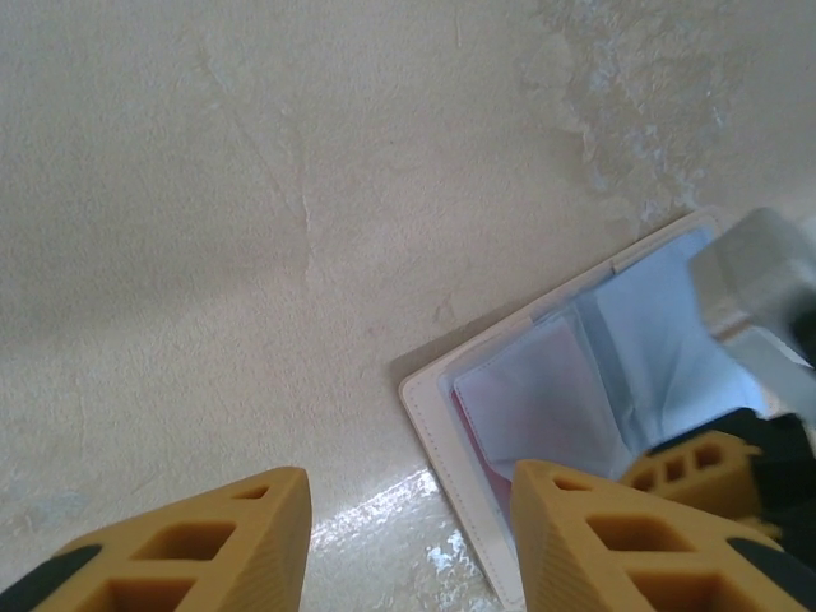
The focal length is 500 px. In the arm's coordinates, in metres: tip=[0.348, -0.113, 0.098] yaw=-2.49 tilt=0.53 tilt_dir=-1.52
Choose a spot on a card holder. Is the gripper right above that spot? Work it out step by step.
Card holder: pixel (548, 402)
Where the gripper would land: (332, 395)
Offset right in the image ≈ 0.087 m
Offset up in the image ≈ -0.008 m
Image right, in the arm's axes = (cos(yaw), sin(yaw)) = (cos(-2.49), sin(-2.49)) = (-0.795, -0.606)
Image up, in the arm's axes = (-sin(yaw), cos(yaw)) = (0.606, -0.795)
Move = offset right × image right + offset up × image up = 0.087 × (-0.795, -0.606) + (-0.008) × (0.606, -0.795) = (-0.074, -0.046) m
Target = tip + move = (0.348, -0.113) + (-0.074, -0.046) = (0.274, -0.159) m
Length of the move = √((-0.074)² + (-0.046)²) = 0.087 m
Lined up (within 0.02 m)? 0.087 ≥ 0.02, so no
